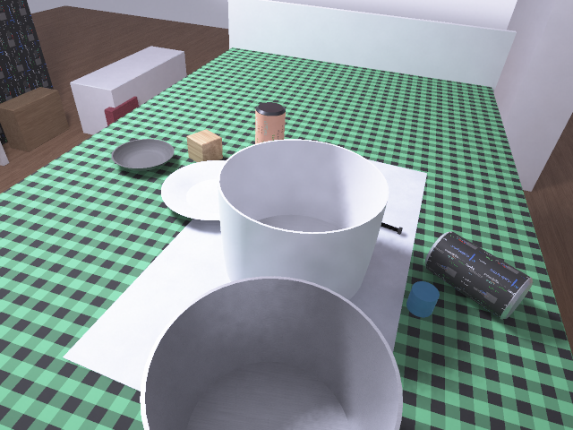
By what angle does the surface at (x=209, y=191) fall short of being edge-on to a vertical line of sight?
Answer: about 90 deg
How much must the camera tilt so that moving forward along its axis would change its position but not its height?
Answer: about 38 deg
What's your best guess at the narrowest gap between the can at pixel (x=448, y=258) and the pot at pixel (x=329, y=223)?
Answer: about 3.1 in
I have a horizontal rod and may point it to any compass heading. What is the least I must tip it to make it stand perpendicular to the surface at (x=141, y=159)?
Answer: about 90 deg
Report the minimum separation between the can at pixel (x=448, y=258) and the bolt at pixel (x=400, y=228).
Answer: about 2.8 in
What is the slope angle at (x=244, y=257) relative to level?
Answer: about 88 deg
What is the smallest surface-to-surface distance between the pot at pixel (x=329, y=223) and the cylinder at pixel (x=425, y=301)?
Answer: about 2.4 in
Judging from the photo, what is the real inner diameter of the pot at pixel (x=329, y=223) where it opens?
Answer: about 8.3 in
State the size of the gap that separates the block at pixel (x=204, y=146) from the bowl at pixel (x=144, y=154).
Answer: about 1.1 in
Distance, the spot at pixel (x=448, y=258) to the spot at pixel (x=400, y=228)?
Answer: about 4.7 in
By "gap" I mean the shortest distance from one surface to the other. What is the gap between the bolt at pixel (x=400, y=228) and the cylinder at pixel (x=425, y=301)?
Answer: about 5.0 in
